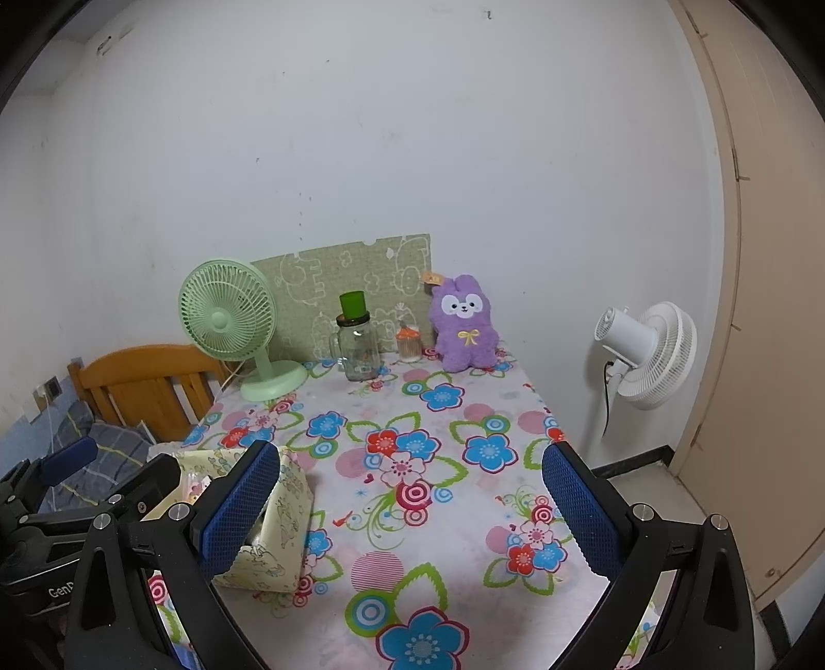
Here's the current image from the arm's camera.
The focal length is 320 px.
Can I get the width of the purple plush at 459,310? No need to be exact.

Just about 12cm.

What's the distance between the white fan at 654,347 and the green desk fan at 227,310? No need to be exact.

Estimated: 93cm.

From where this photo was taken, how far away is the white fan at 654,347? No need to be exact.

The white fan at 654,347 sits about 60cm away.

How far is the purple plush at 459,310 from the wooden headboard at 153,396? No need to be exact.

101cm or so.

